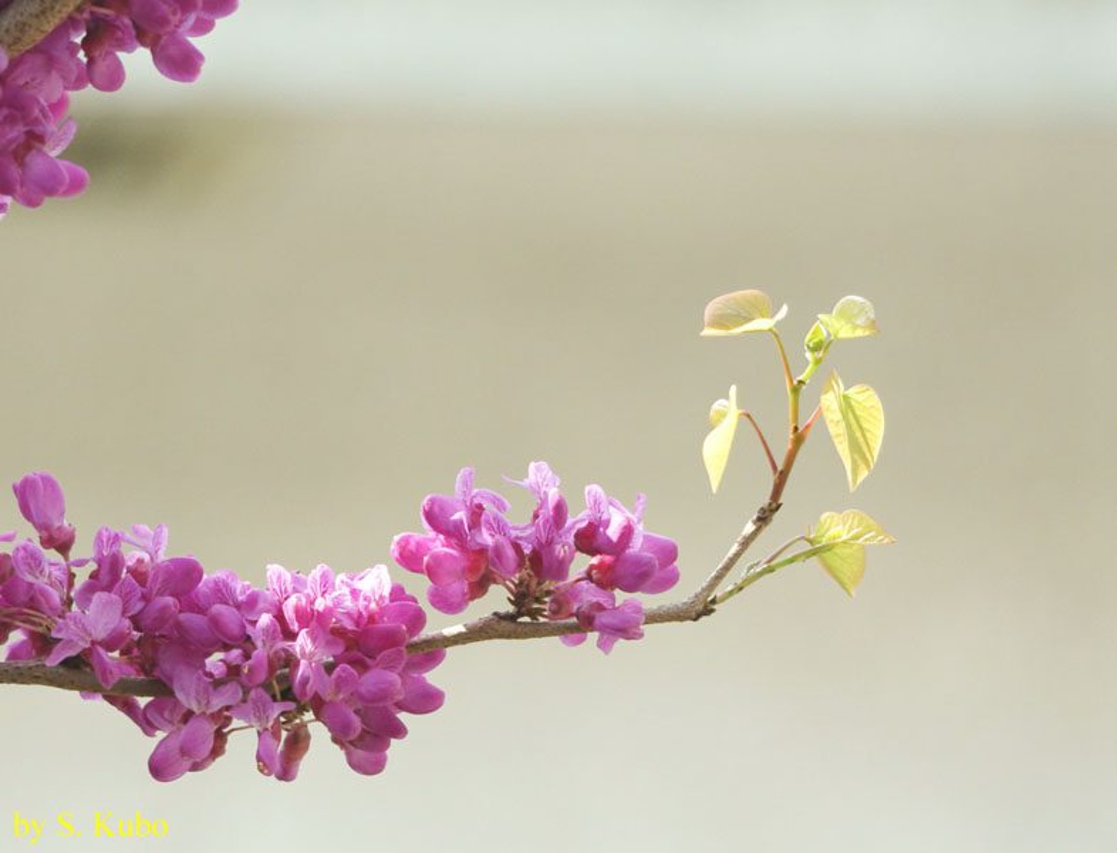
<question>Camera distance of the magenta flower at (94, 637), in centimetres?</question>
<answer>About 34.8 centimetres</answer>
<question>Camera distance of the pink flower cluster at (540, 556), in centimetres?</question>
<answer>About 35.8 centimetres</answer>
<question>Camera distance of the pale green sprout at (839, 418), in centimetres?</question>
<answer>About 37.2 centimetres</answer>
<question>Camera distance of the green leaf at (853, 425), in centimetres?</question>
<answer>About 37.0 centimetres</answer>
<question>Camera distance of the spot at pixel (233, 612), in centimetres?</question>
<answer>About 35.7 centimetres</answer>
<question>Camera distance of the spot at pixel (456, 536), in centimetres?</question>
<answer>About 36.2 centimetres</answer>
